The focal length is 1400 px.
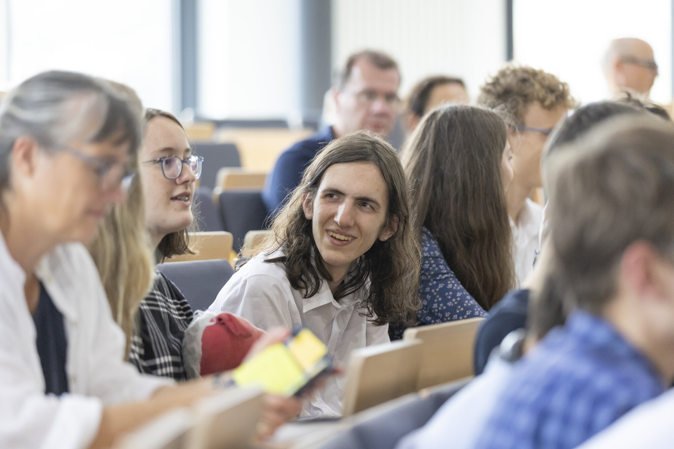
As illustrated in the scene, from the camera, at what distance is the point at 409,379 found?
2.54 m

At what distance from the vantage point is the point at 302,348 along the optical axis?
212 cm

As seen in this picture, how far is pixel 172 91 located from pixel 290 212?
11158mm

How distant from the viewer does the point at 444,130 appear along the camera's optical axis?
4492mm

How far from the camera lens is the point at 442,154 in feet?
14.7

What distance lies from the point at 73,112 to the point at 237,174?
6.11m

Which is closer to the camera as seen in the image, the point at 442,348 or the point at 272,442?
the point at 272,442

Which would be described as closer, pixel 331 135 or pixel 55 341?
pixel 55 341

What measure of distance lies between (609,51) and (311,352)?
6.00 m

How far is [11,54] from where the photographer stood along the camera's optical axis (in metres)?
12.6

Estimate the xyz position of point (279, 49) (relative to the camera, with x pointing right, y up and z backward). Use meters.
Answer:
(-0.65, 1.96, -15.61)

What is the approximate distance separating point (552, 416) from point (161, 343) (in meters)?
1.64

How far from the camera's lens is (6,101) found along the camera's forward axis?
7.44 feet

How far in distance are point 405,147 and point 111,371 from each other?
2476 mm

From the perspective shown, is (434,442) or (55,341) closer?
(434,442)

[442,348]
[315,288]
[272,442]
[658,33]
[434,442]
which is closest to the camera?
[434,442]

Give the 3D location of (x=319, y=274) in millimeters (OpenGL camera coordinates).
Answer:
(-49, -141, -3955)

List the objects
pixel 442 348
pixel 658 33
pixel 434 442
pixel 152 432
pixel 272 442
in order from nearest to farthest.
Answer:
pixel 152 432 < pixel 434 442 < pixel 272 442 < pixel 442 348 < pixel 658 33

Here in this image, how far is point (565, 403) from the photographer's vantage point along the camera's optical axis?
5.13ft

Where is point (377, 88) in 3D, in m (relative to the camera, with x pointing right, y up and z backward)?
(0.23, 0.78, -8.03)

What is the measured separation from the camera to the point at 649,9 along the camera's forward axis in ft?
50.0

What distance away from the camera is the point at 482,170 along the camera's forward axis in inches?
173

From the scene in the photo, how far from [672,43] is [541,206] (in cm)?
989
